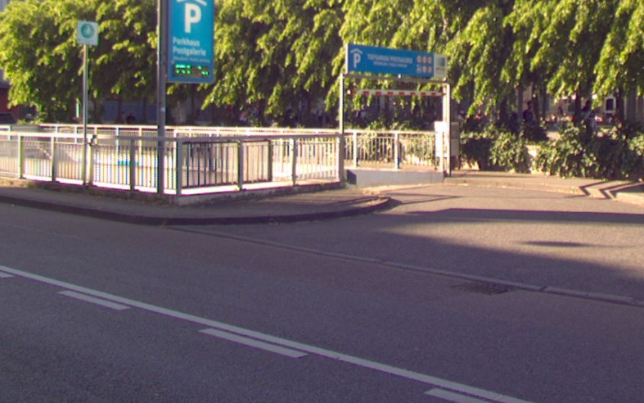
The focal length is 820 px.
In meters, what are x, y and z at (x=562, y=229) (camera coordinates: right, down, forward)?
(3.30, 0.37, 11.12)

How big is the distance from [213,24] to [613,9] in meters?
8.09

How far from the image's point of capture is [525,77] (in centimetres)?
1838

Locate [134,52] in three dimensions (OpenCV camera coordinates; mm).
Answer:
(-7441, -5806, 32603)

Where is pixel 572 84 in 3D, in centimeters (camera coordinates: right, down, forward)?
(553, -248, 1753)

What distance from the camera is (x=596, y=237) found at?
34.4 feet

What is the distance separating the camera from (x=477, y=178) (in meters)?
19.5

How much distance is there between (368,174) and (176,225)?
9245 mm

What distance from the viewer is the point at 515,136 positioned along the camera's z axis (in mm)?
21653

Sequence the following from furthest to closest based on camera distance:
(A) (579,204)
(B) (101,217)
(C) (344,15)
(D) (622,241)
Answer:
(C) (344,15) → (A) (579,204) → (B) (101,217) → (D) (622,241)

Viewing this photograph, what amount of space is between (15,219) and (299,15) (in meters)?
15.3

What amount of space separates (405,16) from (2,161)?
36.1 feet

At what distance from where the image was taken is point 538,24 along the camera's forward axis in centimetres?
1723

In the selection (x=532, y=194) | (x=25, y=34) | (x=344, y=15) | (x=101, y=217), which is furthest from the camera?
(x=25, y=34)

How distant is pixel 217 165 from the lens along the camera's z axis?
14160 millimetres

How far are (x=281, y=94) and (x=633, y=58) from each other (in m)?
14.1

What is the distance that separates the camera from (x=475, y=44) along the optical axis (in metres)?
18.3

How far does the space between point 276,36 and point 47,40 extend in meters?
12.3

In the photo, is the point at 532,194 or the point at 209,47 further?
the point at 532,194

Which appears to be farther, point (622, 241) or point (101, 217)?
point (101, 217)

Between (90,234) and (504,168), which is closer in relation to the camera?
(90,234)

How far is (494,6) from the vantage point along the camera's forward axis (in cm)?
1843

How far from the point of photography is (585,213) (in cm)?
1277
